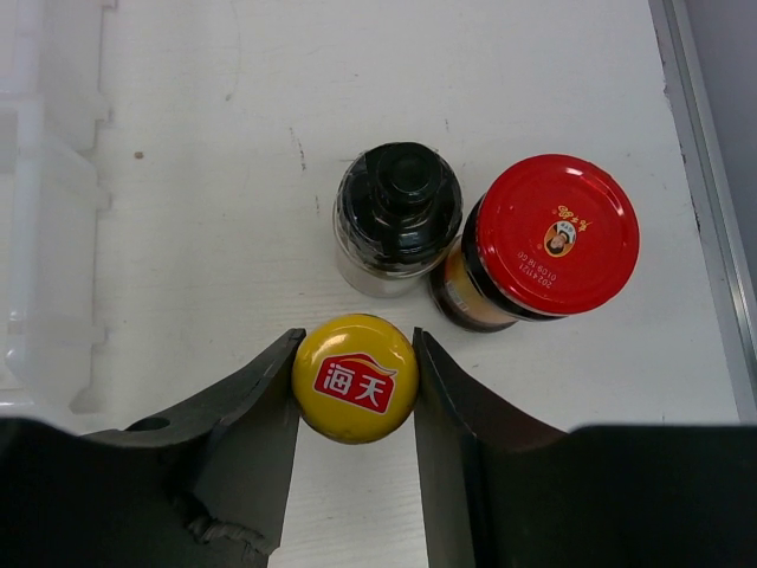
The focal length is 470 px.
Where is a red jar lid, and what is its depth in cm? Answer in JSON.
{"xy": [558, 225], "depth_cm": 18.3}
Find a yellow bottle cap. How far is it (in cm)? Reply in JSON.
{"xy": [356, 367], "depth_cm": 11.6}
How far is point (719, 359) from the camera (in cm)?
31.7
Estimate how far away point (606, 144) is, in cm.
33.6
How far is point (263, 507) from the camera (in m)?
0.094
